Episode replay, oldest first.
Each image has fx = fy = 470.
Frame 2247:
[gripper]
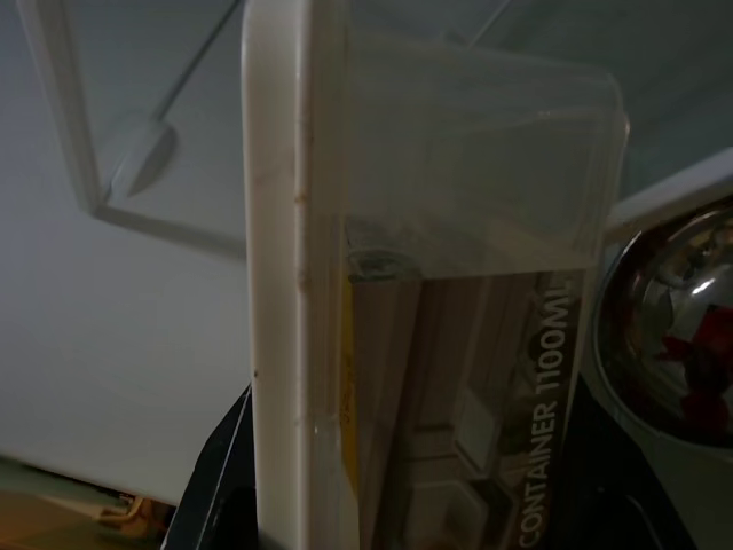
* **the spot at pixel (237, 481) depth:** 65mm.
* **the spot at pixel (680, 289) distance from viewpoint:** 344mm.
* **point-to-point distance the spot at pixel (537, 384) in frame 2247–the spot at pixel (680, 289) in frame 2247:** 350mm.
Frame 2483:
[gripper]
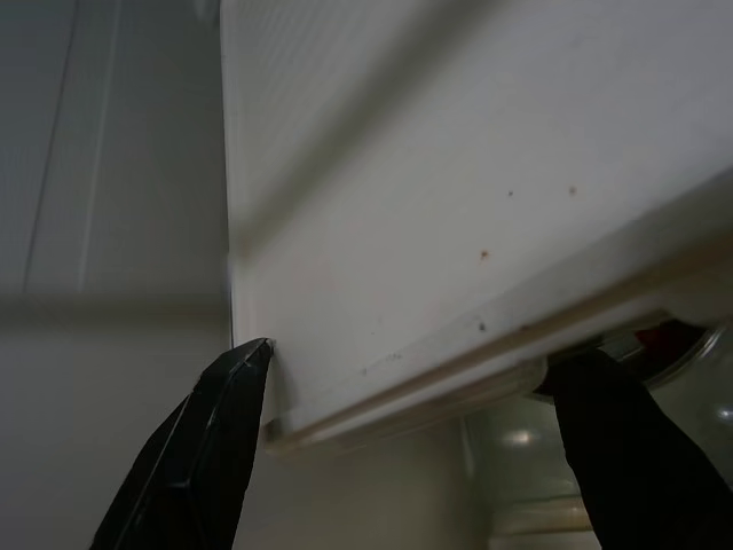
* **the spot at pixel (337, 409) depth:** 90mm.
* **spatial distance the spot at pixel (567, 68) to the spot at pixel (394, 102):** 45mm.
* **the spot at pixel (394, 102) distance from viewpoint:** 113mm.
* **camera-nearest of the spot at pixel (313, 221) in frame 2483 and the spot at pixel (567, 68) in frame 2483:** The spot at pixel (567, 68) in frame 2483.
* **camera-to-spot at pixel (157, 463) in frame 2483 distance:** 71mm.
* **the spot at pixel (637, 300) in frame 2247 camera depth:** 354mm.
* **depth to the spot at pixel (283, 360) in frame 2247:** 58mm.
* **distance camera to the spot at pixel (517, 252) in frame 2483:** 72mm.
